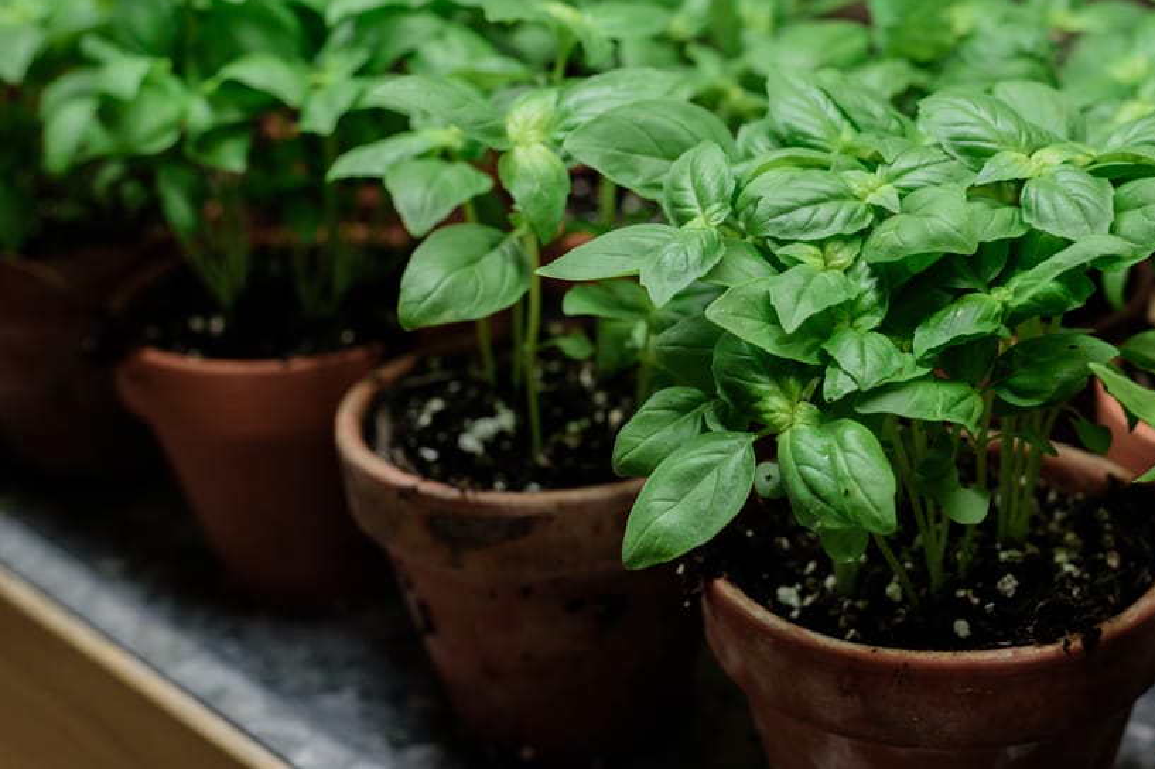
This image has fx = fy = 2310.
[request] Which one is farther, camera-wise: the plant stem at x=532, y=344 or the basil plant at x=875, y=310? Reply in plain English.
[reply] The plant stem is the more distant one.
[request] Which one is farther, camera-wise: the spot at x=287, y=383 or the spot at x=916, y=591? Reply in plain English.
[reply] The spot at x=287, y=383 is the more distant one.
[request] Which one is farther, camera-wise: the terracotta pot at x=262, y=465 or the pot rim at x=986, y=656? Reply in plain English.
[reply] The terracotta pot is the more distant one.
